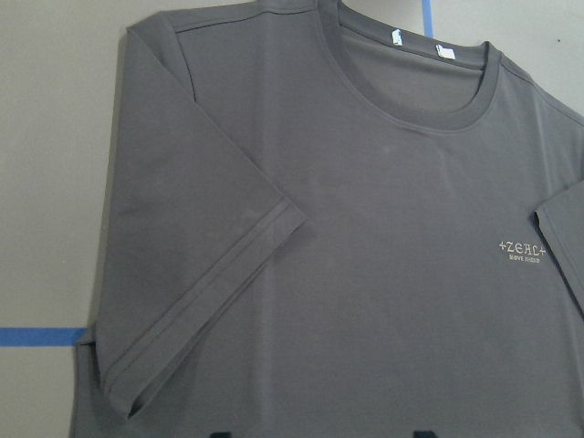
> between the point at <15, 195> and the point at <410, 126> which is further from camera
Of the point at <15, 195> and the point at <410, 126>, the one farther from the camera is the point at <410, 126>.
